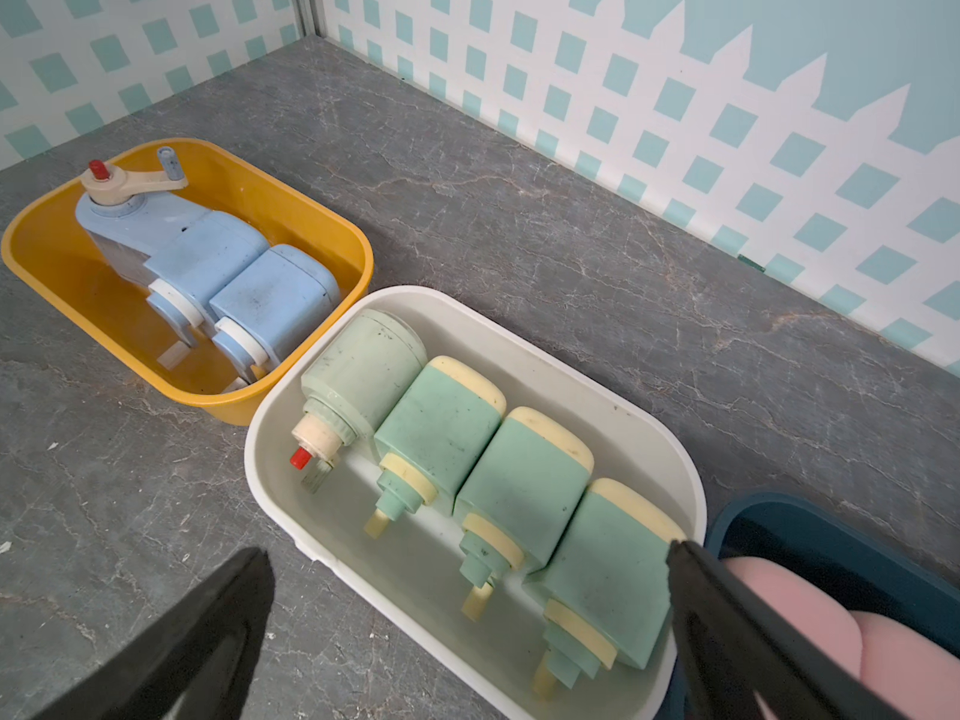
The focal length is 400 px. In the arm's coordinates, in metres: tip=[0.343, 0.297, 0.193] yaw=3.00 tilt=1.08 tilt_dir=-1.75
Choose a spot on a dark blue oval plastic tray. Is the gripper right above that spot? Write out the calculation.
Dark blue oval plastic tray: at (833, 530)
Going straight down, the gripper lands at: (442, 624)
Offset right in the image ≈ 0.213 m
Offset up in the image ≈ 0.042 m
Image right, in the arm's axes = (cos(yaw), sin(yaw)) = (cos(3.00), sin(3.00)) = (-0.990, 0.141)
Image up, in the arm's axes = (-sin(yaw), cos(yaw)) = (-0.141, -0.990)
Move = offset right × image right + offset up × image up = 0.213 × (-0.990, 0.141) + 0.042 × (-0.141, -0.990) = (-0.217, -0.012) m
Goal = tip + move = (0.343, 0.297) + (-0.217, -0.012) = (0.126, 0.285) m
Length of the move = √((-0.217)² + (-0.012)²) = 0.217 m
Lined up (within 0.02 m)? 0.217 ≥ 0.02, so no
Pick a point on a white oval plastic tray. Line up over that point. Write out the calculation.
White oval plastic tray: at (582, 398)
Going straight down, the gripper lands at: (442, 624)
Offset right in the image ≈ 0.085 m
Offset up in the image ≈ 0.115 m
Image right, in the arm's axes = (cos(yaw), sin(yaw)) = (cos(3.00), sin(3.00)) = (-0.990, 0.141)
Image up, in the arm's axes = (-sin(yaw), cos(yaw)) = (-0.141, -0.990)
Move = offset right × image right + offset up × image up = 0.085 × (-0.990, 0.141) + 0.115 × (-0.141, -0.990) = (-0.100, -0.102) m
Goal = tip + move = (0.343, 0.297) + (-0.100, -0.102) = (0.243, 0.195) m
Length of the move = √((-0.100)² + (-0.102)²) = 0.143 m
Already lined up (within 0.02 m)? 0.143 ≥ 0.02, so no
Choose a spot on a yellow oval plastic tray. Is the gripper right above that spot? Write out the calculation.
Yellow oval plastic tray: at (298, 205)
Going straight down, the gripper lands at: (442, 624)
Offset right in the image ≈ -0.129 m
Offset up in the image ≈ 0.258 m
Image right, in the arm's axes = (cos(yaw), sin(yaw)) = (cos(3.00), sin(3.00)) = (-0.990, 0.141)
Image up, in the arm's axes = (-sin(yaw), cos(yaw)) = (-0.141, -0.990)
Move = offset right × image right + offset up × image up = -0.129 × (-0.990, 0.141) + 0.258 × (-0.141, -0.990) = (0.091, -0.274) m
Goal = tip + move = (0.343, 0.297) + (0.091, -0.274) = (0.434, 0.023) m
Length of the move = √(0.091² + (-0.274)²) = 0.289 m
Lined up (within 0.02 m)? 0.289 ≥ 0.02, so no
